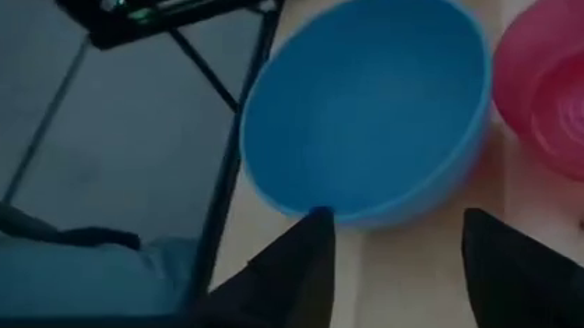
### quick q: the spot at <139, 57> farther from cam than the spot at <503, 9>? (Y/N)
Y.

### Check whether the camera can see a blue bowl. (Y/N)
Y.

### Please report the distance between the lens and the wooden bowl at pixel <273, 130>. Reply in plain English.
The camera can't see the wooden bowl from here.

